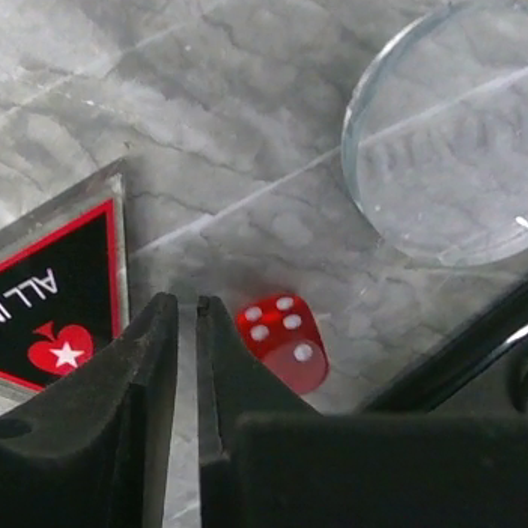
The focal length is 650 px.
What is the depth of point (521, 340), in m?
0.15
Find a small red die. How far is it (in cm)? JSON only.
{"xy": [276, 321], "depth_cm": 15.3}
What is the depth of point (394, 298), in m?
0.16
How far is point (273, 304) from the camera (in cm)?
15.5
